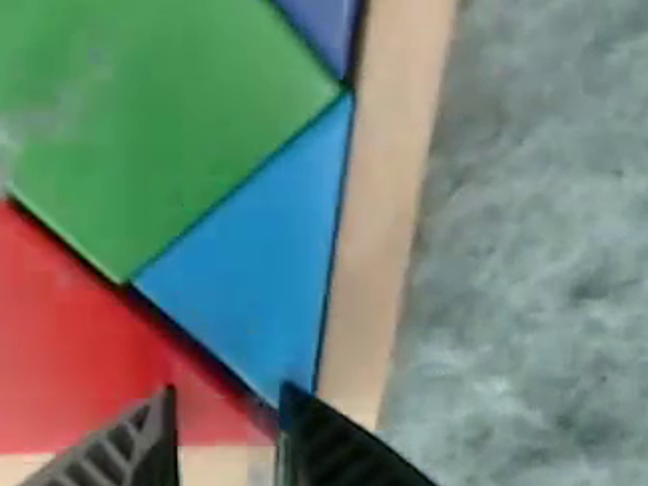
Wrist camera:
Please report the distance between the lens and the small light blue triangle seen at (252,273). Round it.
approx. 11cm
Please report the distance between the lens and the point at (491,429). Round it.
approx. 14cm
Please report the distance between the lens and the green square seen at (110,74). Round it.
approx. 9cm
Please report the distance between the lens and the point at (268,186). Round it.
approx. 11cm
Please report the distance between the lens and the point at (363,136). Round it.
approx. 11cm
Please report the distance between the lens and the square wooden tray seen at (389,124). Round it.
approx. 11cm
